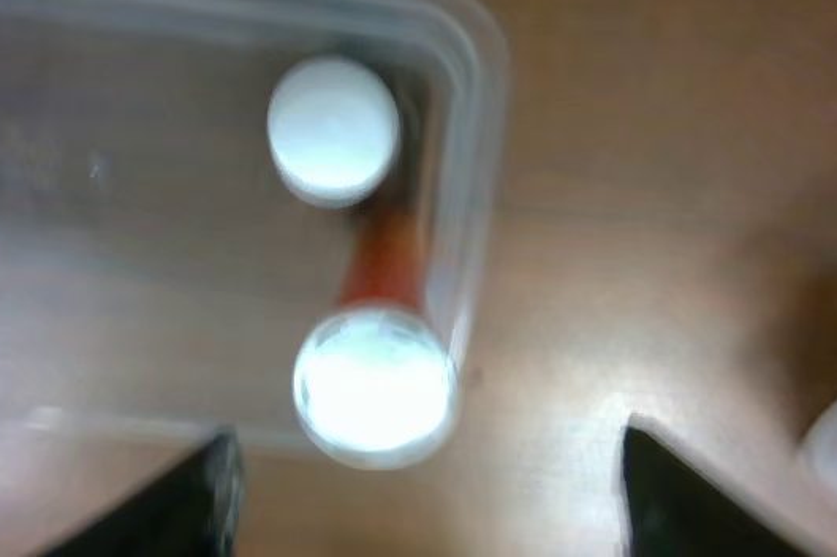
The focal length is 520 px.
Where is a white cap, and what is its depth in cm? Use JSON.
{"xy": [333, 113], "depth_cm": 12.6}
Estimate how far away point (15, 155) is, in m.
0.24
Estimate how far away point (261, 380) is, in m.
0.27
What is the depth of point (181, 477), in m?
0.07
